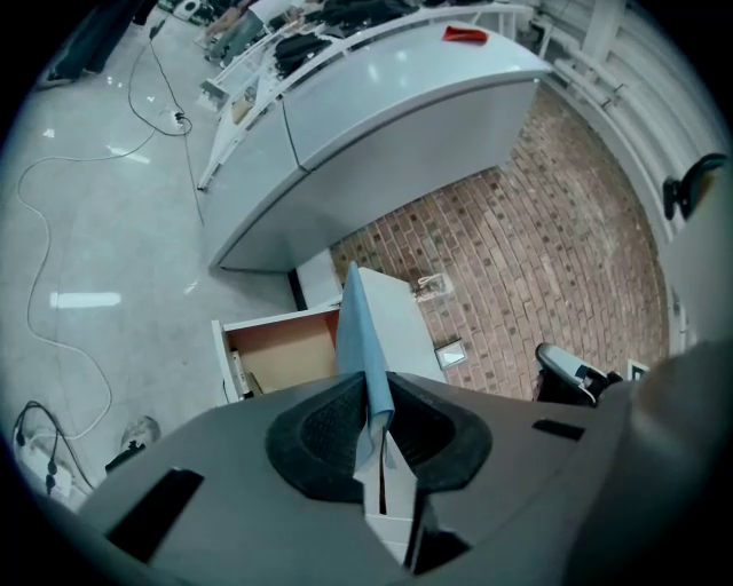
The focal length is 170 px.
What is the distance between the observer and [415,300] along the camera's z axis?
761 millimetres

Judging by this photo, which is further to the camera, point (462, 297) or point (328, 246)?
point (328, 246)

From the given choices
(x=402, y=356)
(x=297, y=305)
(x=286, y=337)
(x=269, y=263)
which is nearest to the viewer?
(x=402, y=356)

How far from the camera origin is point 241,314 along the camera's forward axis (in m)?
0.71

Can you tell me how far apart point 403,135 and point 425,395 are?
606mm

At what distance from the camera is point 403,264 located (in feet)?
2.91

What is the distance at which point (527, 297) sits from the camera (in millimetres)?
662

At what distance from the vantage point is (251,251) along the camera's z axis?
0.68m

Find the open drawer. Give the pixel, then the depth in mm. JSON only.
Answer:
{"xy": [285, 349], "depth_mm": 404}

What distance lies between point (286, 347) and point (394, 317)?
285mm

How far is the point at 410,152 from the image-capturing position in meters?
0.48

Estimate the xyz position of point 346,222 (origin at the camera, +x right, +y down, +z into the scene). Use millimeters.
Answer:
(-117, -326, 793)

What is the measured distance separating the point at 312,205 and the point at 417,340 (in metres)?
0.60

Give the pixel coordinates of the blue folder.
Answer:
(357, 325)

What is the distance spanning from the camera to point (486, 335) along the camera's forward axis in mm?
738

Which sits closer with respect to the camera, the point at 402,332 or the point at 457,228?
the point at 402,332

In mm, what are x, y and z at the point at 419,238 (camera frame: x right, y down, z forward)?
(252, -268, 855)

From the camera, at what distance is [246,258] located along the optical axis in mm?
718

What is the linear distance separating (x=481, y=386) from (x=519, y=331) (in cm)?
33.7
